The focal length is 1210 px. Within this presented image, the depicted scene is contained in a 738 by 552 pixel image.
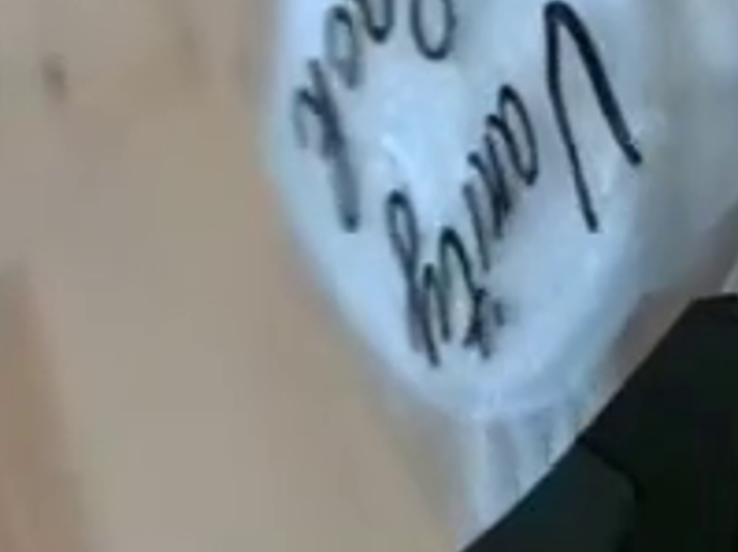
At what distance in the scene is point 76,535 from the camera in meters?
0.203

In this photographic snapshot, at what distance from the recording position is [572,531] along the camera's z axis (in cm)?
6.5

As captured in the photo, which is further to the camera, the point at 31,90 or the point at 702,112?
the point at 31,90

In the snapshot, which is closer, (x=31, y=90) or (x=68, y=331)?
(x=68, y=331)

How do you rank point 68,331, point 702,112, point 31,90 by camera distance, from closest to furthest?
1. point 702,112
2. point 68,331
3. point 31,90

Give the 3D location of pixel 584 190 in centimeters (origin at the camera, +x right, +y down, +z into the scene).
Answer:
(2.1, -0.8, 12.0)

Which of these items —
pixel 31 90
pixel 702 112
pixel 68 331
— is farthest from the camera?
pixel 31 90

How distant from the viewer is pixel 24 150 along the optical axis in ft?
0.759

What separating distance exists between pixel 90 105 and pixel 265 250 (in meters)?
0.055

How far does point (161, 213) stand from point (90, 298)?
20 mm

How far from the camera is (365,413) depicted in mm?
165

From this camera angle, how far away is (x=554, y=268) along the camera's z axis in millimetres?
123

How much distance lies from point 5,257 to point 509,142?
129mm

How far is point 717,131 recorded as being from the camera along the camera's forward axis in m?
0.112

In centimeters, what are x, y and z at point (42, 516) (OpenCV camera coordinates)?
(-4.9, 3.7, 21.0)

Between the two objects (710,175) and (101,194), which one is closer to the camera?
(710,175)

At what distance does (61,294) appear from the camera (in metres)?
0.216

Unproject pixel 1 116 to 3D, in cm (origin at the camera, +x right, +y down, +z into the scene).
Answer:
(-6.6, -3.0, 23.8)

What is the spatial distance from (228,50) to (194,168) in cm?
1.9

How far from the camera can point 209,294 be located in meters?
0.190

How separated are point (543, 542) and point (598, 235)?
5.9 centimetres

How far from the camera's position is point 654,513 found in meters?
0.066
